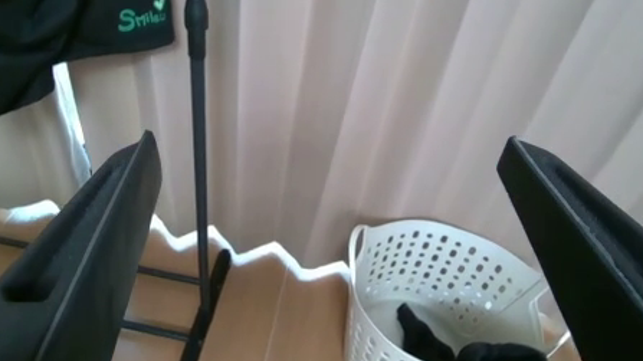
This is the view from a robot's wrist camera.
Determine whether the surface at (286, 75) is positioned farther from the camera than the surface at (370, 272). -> no
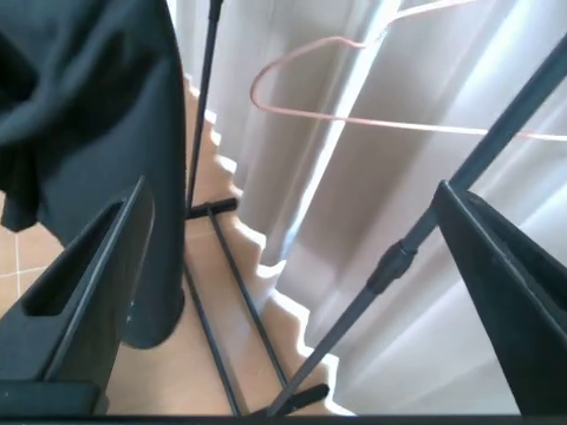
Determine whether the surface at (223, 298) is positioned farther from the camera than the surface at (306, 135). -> yes
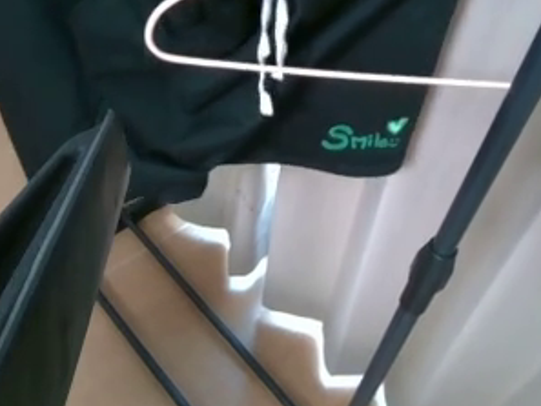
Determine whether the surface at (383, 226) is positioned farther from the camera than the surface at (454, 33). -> yes
